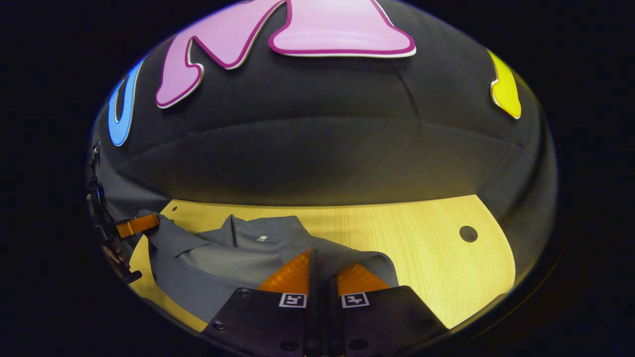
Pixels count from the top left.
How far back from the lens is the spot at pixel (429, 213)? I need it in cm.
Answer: 29.4cm
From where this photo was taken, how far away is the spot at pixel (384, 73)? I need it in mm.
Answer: 116mm
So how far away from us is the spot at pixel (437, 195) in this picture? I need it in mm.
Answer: 302mm
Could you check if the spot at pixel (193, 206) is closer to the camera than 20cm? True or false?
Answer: false
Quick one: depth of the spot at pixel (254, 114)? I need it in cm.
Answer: 16.4cm
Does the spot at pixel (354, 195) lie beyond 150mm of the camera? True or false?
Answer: true
